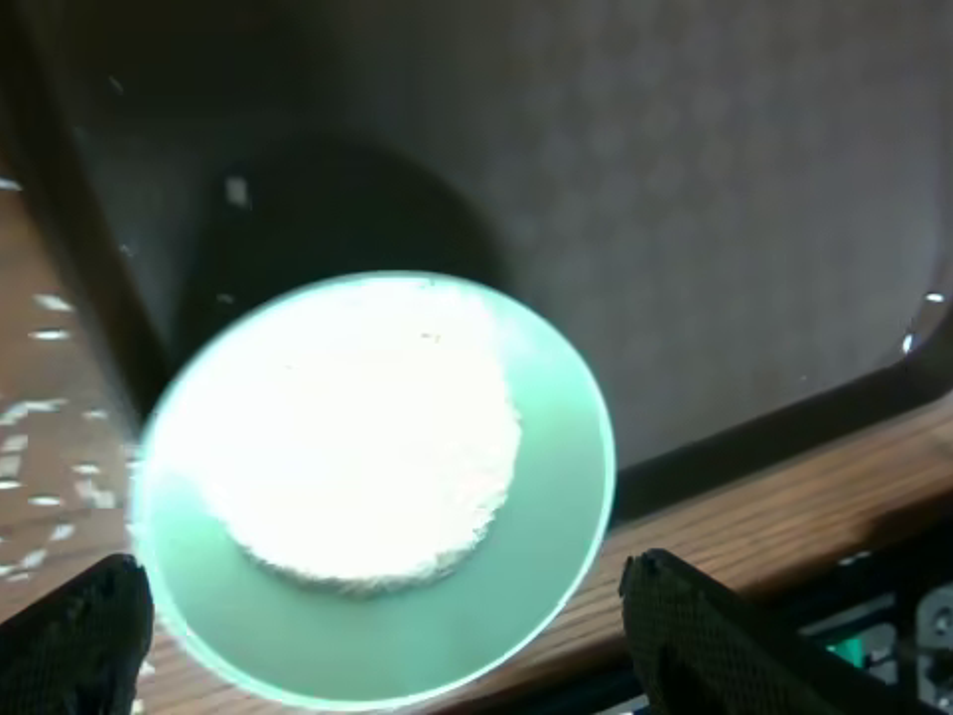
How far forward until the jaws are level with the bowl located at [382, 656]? 5.8 centimeters
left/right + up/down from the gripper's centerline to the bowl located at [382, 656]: 0.1 centimeters right; 8.6 centimeters down
